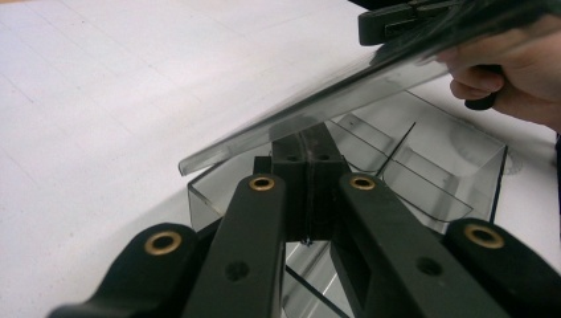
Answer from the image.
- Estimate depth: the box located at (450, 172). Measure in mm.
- Looks like 243 millimeters.
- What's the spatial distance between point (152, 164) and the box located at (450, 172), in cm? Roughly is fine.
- It comes to 23 centimeters.
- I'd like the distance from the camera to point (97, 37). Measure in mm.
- I'd say 267 millimeters.
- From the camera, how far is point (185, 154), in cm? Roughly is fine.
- Roughly 19 centimeters.
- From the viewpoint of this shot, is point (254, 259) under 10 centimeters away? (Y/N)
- Y
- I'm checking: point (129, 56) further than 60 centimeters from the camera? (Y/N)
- N
